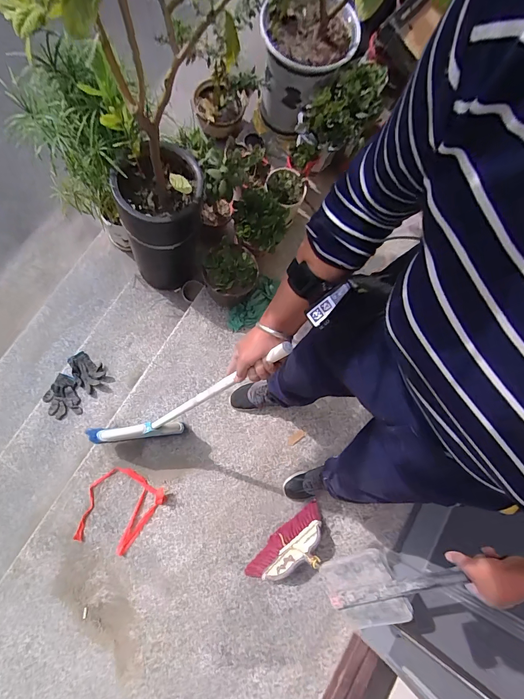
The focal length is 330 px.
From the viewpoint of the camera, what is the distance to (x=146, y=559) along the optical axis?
1042 mm

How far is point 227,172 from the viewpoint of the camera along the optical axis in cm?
116.8

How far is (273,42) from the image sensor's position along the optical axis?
4.835ft

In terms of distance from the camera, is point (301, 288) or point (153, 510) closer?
point (301, 288)

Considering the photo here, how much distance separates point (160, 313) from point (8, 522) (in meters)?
1.03

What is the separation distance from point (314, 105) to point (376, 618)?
1697 mm

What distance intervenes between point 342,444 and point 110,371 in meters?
0.99

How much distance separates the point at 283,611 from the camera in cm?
108.6

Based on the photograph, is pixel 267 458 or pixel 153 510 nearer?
pixel 153 510

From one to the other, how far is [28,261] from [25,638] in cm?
161.2

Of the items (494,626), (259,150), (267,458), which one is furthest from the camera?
(259,150)

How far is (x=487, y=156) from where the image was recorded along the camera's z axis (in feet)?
0.74

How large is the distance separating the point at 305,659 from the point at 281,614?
7.11 inches

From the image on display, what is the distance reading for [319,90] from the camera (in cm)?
150.1

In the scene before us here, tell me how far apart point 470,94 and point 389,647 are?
1364 mm

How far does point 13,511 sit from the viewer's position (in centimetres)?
110.5

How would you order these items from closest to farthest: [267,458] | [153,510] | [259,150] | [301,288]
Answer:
[301,288] < [153,510] < [267,458] < [259,150]

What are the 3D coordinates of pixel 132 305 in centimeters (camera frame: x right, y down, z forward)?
(-58.3, -17.7, 145.2)

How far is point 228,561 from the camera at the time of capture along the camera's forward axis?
1099 mm

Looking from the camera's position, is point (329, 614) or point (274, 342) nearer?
point (274, 342)

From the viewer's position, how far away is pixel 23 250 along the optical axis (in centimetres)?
164.4

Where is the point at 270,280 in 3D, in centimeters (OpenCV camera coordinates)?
(1.9, -25.4, 140.0)

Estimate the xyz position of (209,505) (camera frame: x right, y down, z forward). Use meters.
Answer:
(-0.202, 0.586, 1.143)
